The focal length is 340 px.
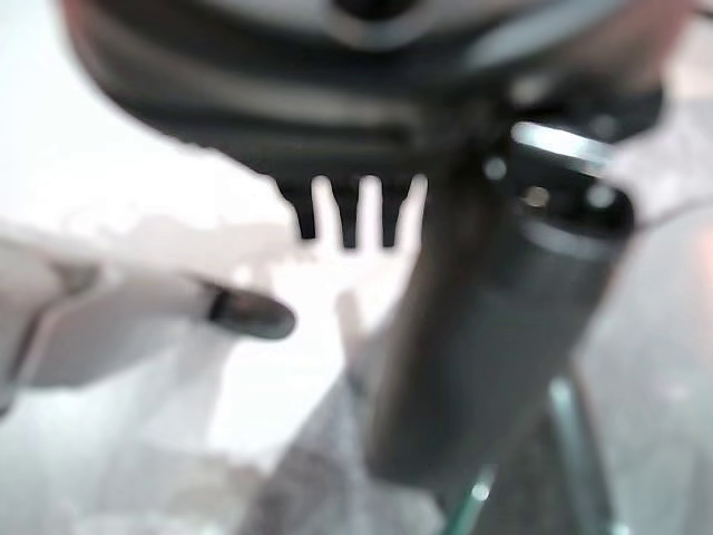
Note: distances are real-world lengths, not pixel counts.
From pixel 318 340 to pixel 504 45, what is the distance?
51.0 centimetres

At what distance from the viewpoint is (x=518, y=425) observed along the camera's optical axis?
0.219ft

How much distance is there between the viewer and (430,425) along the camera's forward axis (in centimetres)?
7.2

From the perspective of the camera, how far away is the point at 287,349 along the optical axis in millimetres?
512

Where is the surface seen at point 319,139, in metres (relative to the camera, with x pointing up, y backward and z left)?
(0.021, -0.050, 0.008)

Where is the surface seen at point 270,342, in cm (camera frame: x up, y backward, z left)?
(-9.3, -50.9, 15.4)

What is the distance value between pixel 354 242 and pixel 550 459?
142 millimetres

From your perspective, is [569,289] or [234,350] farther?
[234,350]

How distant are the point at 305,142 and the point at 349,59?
1.6cm

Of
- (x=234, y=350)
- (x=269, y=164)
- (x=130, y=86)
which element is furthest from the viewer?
(x=234, y=350)

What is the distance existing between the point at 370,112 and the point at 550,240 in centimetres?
2.9

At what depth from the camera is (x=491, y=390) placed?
61 millimetres

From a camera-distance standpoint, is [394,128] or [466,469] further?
[466,469]

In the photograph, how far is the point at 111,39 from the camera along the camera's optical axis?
0.038 metres

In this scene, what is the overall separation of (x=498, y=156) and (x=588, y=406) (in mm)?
159

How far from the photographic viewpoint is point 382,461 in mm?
92

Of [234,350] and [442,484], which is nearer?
[442,484]

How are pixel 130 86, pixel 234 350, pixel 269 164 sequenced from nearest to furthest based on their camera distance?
pixel 130 86 → pixel 269 164 → pixel 234 350

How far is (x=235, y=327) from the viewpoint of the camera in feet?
1.501

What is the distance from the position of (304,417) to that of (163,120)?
19.80 inches

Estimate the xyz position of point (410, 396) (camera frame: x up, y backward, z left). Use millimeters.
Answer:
(-24, -71, -8)

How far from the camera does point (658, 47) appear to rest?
0.042 meters

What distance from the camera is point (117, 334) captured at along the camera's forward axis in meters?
0.165
